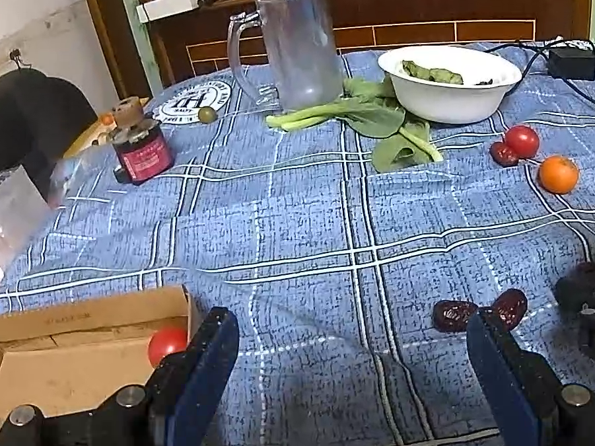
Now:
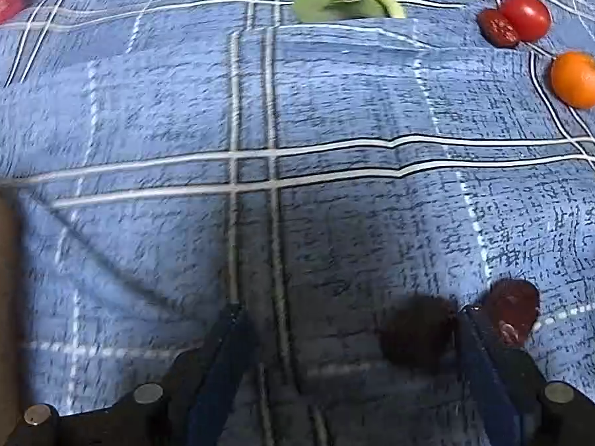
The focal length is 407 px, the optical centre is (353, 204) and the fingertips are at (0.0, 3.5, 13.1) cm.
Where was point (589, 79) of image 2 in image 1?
[563, 173]
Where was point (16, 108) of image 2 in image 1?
[197, 229]
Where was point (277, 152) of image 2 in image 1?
[377, 247]
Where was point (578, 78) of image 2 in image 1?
[555, 175]
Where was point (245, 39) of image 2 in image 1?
[350, 185]
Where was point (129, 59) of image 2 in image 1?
[279, 199]
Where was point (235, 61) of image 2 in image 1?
[345, 199]
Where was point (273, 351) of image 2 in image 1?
[384, 340]
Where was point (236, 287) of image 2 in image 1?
[362, 313]
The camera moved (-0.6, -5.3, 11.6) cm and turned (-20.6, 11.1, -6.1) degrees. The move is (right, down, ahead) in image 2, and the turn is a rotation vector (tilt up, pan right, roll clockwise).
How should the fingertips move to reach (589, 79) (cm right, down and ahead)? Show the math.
In image 1: (563, 173)
Lens distortion: too large to triangulate
Depth ≈ 17.8 cm
Right of the camera ≈ 12.2 cm
Down from the camera ≈ -6.5 cm
From the fingertips = (right, down, depth) - fingertips = (12.2, -6.5, 17.8) - (0.0, 3.5, 13.1) = (12.2, -10.0, 4.7) cm
Is that point where the fingertips would close? no
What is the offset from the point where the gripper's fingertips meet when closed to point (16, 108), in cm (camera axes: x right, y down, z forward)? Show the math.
In image 1: (197, 229)
Lens distortion: too large to triangulate
Depth ≈ 14.9 cm
Right of the camera ≈ -17.2 cm
Down from the camera ≈ -4.9 cm
From the fingertips = (right, down, depth) - fingertips = (-17.2, -4.9, 14.9) - (0.0, 3.5, 13.1) = (-17.2, -8.4, 1.8) cm
Is that point where the fingertips would close? no
